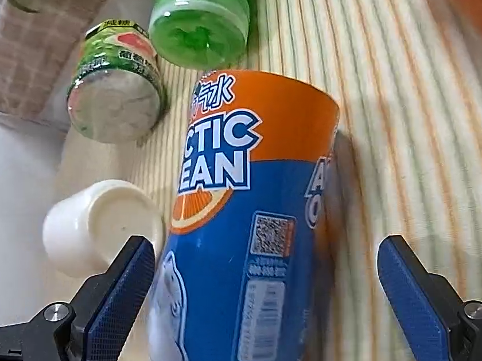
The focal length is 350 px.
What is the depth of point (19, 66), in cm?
43.0
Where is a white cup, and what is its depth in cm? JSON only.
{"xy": [86, 226], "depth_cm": 18.8}
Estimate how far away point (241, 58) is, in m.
0.224
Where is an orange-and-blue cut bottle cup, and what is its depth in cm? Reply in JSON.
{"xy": [230, 306], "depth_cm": 10.2}
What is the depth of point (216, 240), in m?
0.108
